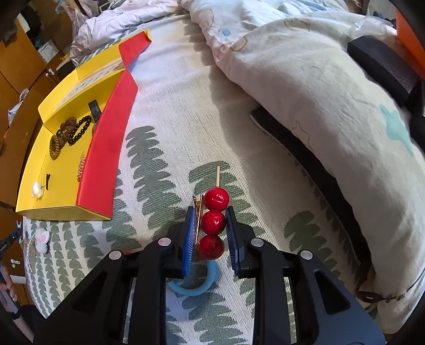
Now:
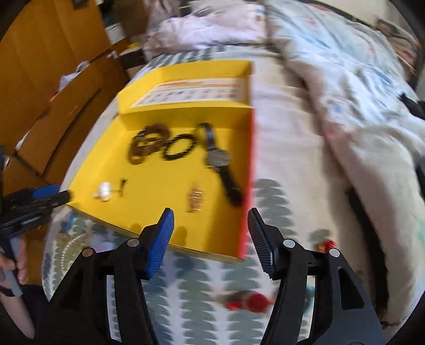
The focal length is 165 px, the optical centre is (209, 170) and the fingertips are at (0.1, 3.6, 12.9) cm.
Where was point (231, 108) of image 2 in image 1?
[110, 77]
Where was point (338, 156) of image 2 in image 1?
[227, 75]
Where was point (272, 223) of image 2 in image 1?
[140, 169]
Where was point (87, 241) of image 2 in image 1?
[35, 237]
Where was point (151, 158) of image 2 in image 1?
[63, 148]
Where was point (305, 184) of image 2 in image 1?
[186, 118]
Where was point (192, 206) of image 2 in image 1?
[80, 174]
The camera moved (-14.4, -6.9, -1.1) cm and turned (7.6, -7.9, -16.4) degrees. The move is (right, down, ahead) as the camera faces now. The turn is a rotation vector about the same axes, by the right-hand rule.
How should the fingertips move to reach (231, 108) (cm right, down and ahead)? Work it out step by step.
Same point in image 1: (110, 77)
Lens distortion: too large to triangulate
Depth by eye ≈ 29.6 cm
Right of the camera ≈ 4.1 cm
Down from the camera ≈ -11.9 cm
From the fingertips = (right, down, depth) - fingertips = (4.1, -11.9, 29.6) - (0.1, 3.6, 12.9) = (4.0, -15.5, 16.7) cm
If I closed now, would that point be between the fingertips? no
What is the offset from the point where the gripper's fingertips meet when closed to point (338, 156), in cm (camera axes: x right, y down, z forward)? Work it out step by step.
Same point in image 1: (227, 75)
Lens distortion: too large to triangulate
Depth by eye ≈ 23.7 cm
Right of the camera ≈ 24.0 cm
Down from the camera ≈ -2.6 cm
From the fingertips = (right, down, depth) - fingertips = (24.0, -2.6, 23.7) - (0.1, 3.6, 12.9) = (23.9, -6.2, 10.8) cm
If I closed now, would that point be between the fingertips? no
